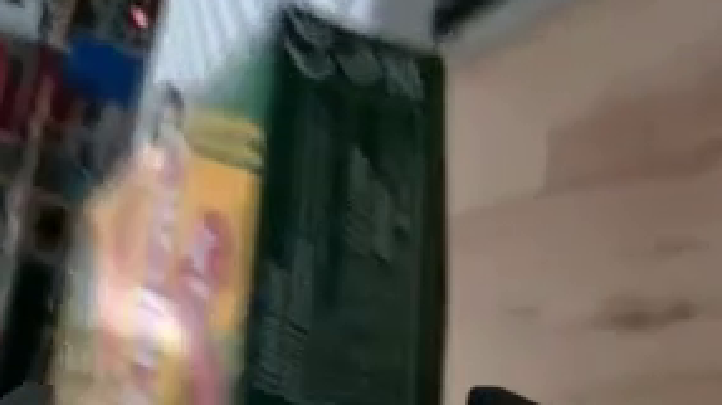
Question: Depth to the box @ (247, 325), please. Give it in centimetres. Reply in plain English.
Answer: The box @ (247, 325) has a depth from the camera of 9.2 cm.

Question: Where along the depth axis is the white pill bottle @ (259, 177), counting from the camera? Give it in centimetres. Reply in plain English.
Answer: I can't tell, because I don't see any white pill bottle.

